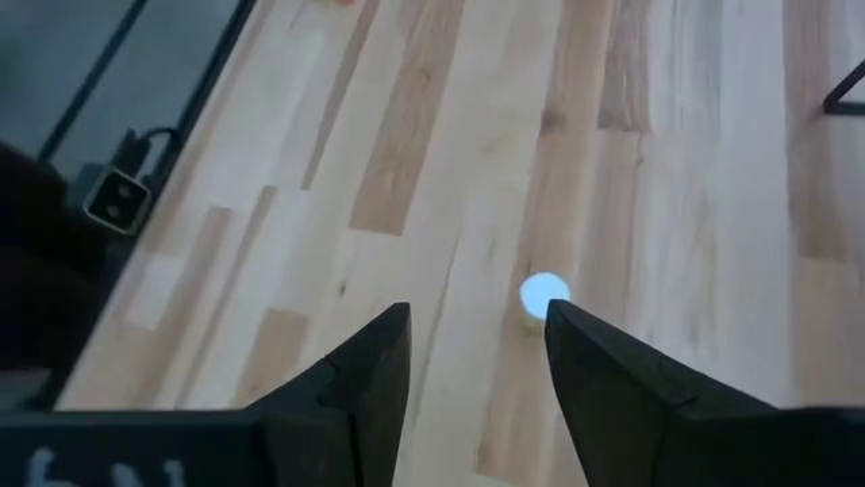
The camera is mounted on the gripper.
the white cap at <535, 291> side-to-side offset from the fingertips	44 millimeters to the right.
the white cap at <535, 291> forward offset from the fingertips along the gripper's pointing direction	121 millimeters.
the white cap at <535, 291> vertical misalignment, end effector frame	53 millimeters down.
